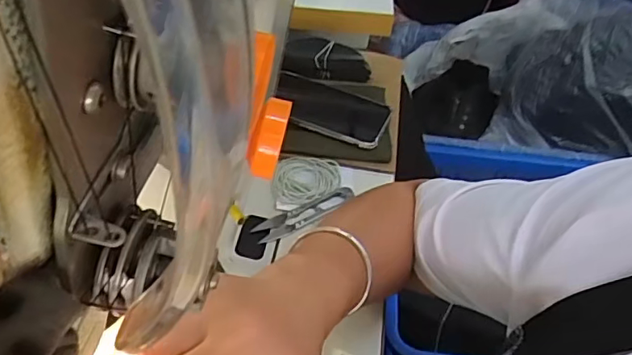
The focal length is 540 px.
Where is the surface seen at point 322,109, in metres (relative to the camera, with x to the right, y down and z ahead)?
(0.008, -0.086, 0.680)

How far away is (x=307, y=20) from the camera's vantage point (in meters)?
0.91

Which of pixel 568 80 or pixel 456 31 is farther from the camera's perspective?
pixel 456 31

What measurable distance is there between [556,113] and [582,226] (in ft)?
2.61

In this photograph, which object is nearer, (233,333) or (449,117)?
(233,333)

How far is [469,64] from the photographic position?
1.22 metres

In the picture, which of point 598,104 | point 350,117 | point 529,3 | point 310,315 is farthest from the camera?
point 529,3

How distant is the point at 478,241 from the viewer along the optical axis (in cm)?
37.4

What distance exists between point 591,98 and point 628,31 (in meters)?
0.13

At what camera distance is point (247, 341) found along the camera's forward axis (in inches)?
9.32

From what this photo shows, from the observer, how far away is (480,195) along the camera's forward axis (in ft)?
1.33

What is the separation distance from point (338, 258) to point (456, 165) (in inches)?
25.48

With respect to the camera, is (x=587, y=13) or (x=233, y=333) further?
(x=587, y=13)

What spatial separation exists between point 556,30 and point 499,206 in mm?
848

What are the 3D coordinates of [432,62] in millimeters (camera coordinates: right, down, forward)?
(265, -261, 1228)

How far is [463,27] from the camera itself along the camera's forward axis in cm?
117.6

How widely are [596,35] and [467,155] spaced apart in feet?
1.03

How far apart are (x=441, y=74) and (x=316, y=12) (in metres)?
0.45

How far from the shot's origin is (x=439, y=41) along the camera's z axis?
1.21m

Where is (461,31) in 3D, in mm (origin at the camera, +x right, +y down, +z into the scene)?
(319, -319, 1184)

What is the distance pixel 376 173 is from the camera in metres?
0.62

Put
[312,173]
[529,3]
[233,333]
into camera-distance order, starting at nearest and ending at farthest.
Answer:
[233,333], [312,173], [529,3]

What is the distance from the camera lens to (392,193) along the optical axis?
0.47m
